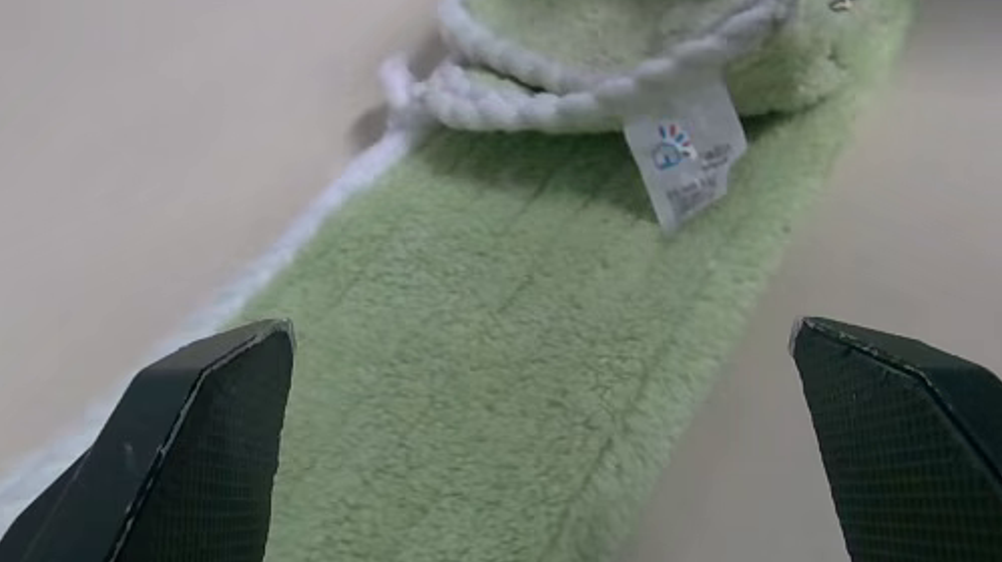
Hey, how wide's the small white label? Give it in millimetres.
26
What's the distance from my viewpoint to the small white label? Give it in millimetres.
178
